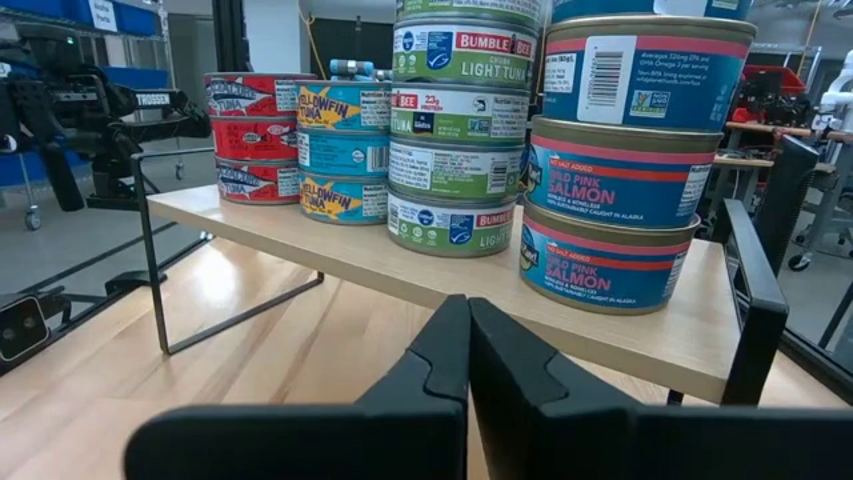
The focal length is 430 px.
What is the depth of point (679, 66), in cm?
16.2
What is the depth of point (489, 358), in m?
0.082
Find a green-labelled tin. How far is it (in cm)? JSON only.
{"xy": [445, 171], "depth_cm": 23.9}
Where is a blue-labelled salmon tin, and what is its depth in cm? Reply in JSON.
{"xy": [615, 175], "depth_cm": 18.0}
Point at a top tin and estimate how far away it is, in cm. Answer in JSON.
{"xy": [341, 106], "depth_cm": 27.5}
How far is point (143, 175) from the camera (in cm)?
33.6
